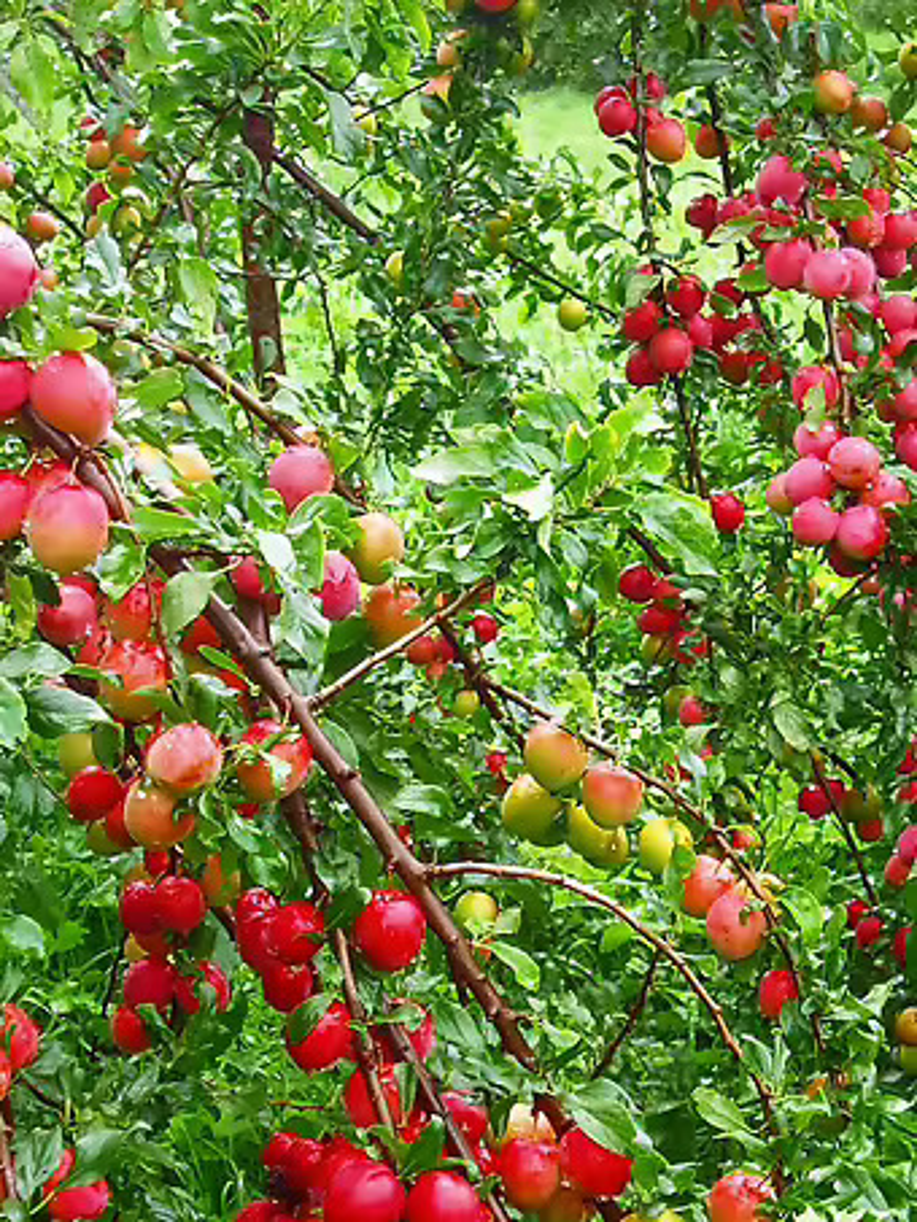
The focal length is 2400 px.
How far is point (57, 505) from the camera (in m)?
0.88
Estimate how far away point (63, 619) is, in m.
1.04
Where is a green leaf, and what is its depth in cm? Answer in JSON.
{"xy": [683, 527], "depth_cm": 95.6}
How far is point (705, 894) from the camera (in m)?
1.15
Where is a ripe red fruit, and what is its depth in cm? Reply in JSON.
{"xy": [76, 395], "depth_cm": 88.6}
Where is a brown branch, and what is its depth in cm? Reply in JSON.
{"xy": [635, 926], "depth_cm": 97.9}
